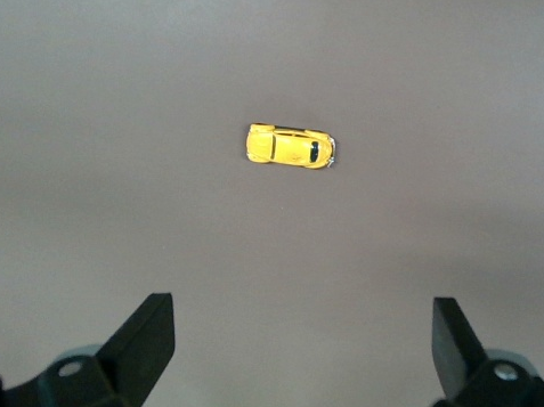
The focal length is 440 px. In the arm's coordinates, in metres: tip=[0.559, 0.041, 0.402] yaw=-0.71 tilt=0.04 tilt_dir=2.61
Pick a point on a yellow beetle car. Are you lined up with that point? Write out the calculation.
Yellow beetle car: pixel (270, 144)
Spot straight below the gripper: (336, 153)
Offset right in the picture ~ -0.078 m
Offset up in the picture ~ 0.016 m
Picture right, in the arm's axes = (cos(yaw), sin(yaw)) = (cos(-0.71), sin(-0.71)) = (0.758, -0.652)
Picture up, in the arm's axes = (-sin(yaw), cos(yaw)) = (0.652, 0.758)
Move = offset right * picture right + offset up * picture up = -0.078 * (0.758, -0.652) + 0.016 * (0.652, 0.758) = (-0.049, 0.063) m
New position = tip + move = (0.559, 0.041) + (-0.049, 0.063) = (0.510, 0.104) m
Length of the move = sqrt((-0.049)**2 + 0.063**2) = 0.080 m
Lined up (within 0.02 m)? 0.080 >= 0.02, so no
